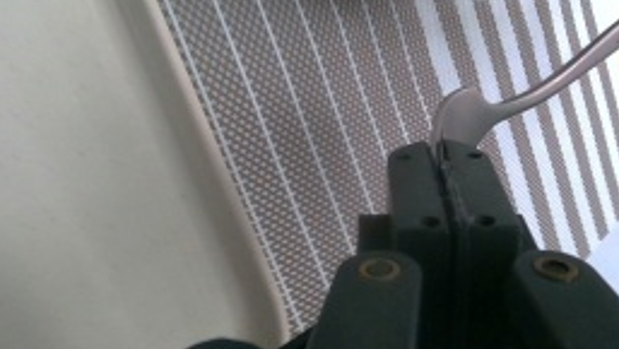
What is the distance between the camera and the spot at <514, 164>?
about 215 mm
Report the depth value at the spot at <391, 27>.
about 175 mm
What depth does the camera see the spot at <140, 265> at?
about 127 mm
